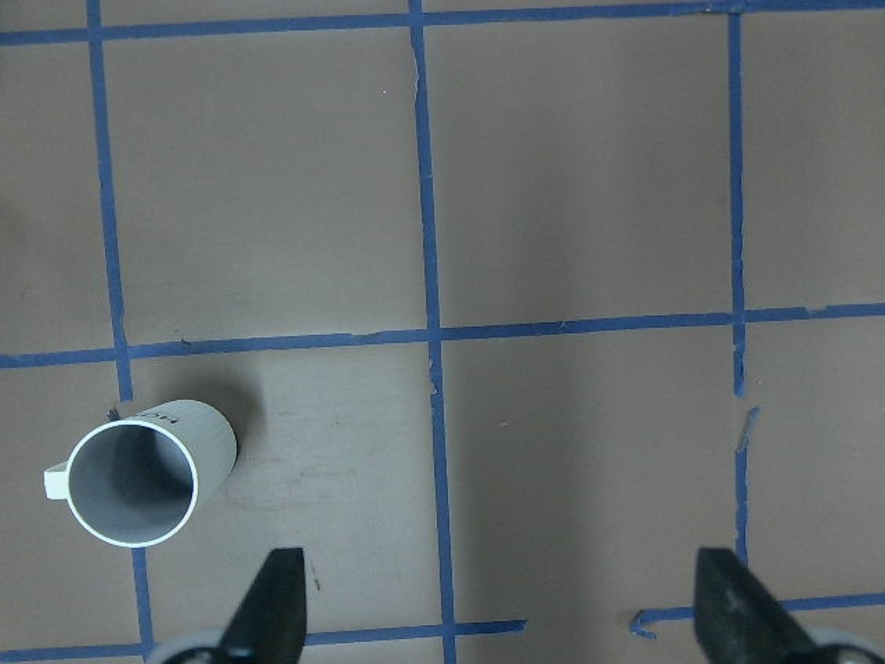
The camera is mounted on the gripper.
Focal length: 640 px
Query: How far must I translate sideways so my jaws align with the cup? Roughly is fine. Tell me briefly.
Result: Just about 245 millimetres to the left.
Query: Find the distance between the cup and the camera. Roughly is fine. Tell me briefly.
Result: Roughly 472 millimetres from the viewpoint.
